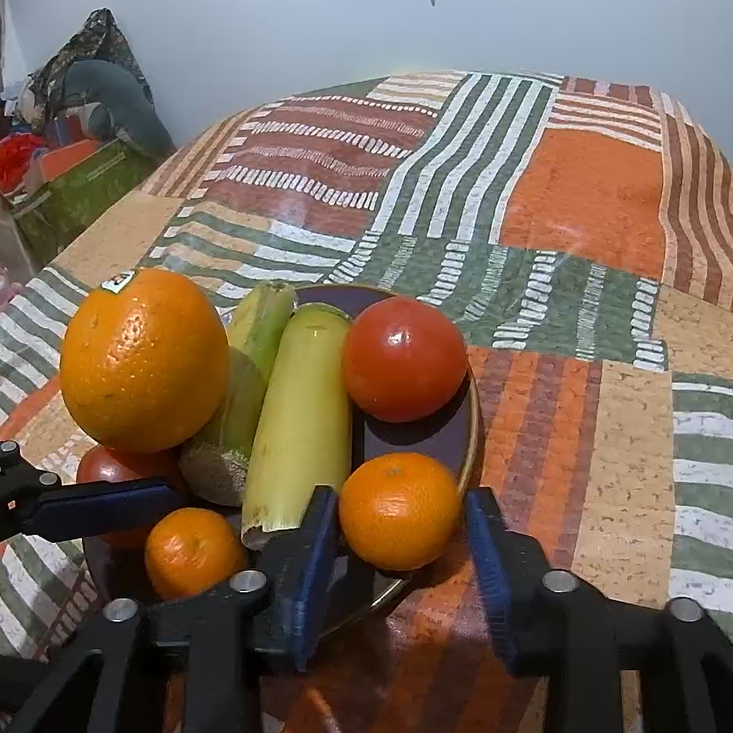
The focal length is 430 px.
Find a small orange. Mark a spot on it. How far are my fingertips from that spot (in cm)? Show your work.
Where the fingertips would meet: pixel (403, 515), depth ≈ 12.9 cm
Small orange: pixel (398, 505), depth ≈ 11.1 cm
Ahead = object depth - fingertip depth = 11.1 - 12.9 = -1.8 cm
Right of the fingertips ≈ -0.2 cm
Down from the fingertips ≈ -0.8 cm
Straight-line distance = sqrt(ahead^2 + right^2 + down^2) = sqrt((-1.8)^2 + (-0.2)^2 + (-0.8)^2) = 2.0 cm
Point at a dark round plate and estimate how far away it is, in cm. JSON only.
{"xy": [448, 435], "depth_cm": 15.0}
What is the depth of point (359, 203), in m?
0.33
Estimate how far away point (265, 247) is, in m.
0.32
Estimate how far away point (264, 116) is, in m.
0.38
